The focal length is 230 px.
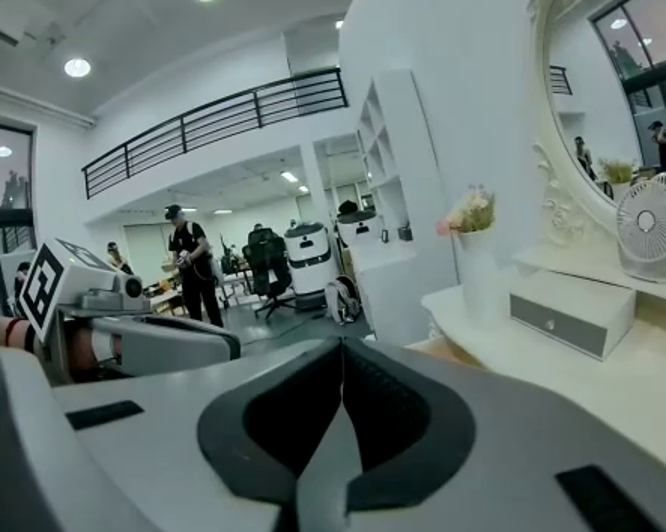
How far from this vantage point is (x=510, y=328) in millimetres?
438

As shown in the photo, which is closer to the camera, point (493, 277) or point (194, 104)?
point (493, 277)

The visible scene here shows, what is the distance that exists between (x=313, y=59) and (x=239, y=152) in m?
2.234

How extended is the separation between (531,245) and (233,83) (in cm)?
477.7

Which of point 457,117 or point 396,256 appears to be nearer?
point 457,117

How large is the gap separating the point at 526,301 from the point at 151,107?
5.958 meters

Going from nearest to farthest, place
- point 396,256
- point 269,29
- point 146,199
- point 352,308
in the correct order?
point 396,256, point 352,308, point 269,29, point 146,199

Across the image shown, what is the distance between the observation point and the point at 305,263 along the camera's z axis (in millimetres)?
2746

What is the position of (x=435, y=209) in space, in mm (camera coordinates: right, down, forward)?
(604, -320, 1231)

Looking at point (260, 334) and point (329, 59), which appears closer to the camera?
point (260, 334)

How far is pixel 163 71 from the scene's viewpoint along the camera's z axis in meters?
2.963

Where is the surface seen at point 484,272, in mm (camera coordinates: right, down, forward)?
(331, 24, 443)

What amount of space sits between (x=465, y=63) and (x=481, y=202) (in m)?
0.728

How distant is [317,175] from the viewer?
10.907 ft

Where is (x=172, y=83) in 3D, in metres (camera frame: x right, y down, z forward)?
(-3.317, -3.474, 3.099)

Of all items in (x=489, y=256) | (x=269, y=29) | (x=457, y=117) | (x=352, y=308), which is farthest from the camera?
(x=269, y=29)

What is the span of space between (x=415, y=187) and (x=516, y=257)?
76.9cm

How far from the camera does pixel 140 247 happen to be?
15.079 ft

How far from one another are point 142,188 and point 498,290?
5349 mm

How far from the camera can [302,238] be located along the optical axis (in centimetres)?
268.5

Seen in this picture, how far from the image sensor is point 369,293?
4.489ft

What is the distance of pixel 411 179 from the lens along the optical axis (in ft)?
3.916

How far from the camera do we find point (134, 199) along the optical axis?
11.762 ft
